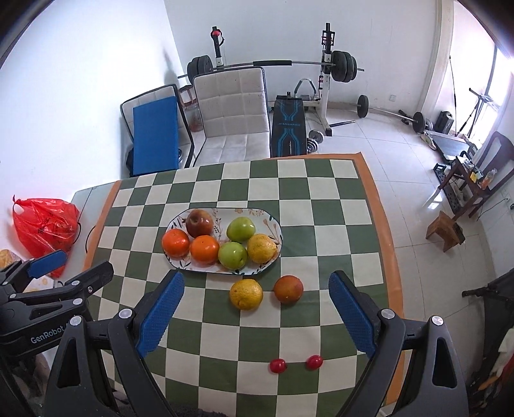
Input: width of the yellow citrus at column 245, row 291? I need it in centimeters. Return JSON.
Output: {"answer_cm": 5.9}
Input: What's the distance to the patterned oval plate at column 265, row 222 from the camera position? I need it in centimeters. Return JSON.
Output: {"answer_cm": 44.2}
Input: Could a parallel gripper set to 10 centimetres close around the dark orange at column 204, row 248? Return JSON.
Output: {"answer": true}
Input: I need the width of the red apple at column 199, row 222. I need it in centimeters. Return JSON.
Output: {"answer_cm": 6.0}
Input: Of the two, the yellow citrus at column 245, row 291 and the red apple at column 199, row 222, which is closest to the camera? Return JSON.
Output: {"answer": "yellow citrus"}
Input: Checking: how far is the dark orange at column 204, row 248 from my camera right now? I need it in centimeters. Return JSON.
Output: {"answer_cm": 38.2}
